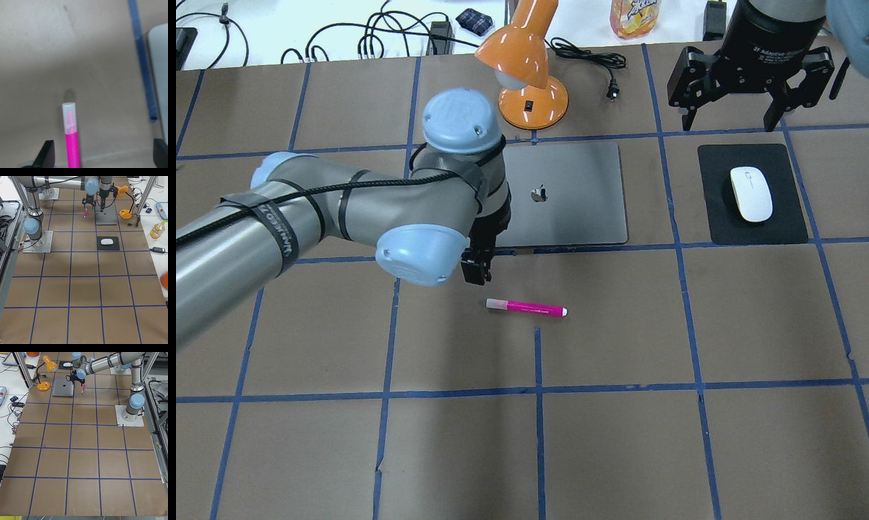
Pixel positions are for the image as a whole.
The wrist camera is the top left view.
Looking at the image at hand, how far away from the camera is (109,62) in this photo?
0.192 meters

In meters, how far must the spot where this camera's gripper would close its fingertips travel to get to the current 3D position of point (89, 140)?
0.053

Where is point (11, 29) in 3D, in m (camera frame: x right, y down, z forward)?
(-0.087, -0.065, 0.198)

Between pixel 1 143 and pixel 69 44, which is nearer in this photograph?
pixel 69 44

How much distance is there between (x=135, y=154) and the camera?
20.5 cm

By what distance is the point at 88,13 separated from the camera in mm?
186

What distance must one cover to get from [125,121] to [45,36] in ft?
0.469

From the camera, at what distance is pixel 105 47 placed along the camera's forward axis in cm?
19.0

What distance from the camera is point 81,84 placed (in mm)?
199

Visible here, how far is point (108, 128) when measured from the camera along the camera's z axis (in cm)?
20.4

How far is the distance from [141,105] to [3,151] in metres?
0.194

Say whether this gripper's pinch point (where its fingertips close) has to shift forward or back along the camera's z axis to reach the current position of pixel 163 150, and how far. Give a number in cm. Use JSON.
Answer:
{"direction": "back", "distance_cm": 3.9}

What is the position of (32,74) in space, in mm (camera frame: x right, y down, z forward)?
(-64, -12, 204)

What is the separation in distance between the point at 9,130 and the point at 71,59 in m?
0.125

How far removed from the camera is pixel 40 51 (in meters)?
0.199

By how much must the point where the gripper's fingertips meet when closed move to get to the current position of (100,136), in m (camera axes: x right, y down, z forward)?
(0.002, 0.009, 0.047)

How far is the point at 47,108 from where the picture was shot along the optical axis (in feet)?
0.683

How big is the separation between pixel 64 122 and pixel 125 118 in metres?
0.075

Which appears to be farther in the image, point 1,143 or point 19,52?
point 1,143

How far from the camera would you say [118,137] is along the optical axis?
20.4cm

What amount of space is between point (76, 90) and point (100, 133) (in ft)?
0.209

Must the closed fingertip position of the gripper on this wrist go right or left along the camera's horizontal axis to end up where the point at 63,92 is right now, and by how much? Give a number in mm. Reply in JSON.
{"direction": "left", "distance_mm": 44}

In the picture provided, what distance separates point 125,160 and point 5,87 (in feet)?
0.590

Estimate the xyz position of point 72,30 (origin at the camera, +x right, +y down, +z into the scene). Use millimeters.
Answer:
(-13, -63, 191)

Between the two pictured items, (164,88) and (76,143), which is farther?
(76,143)
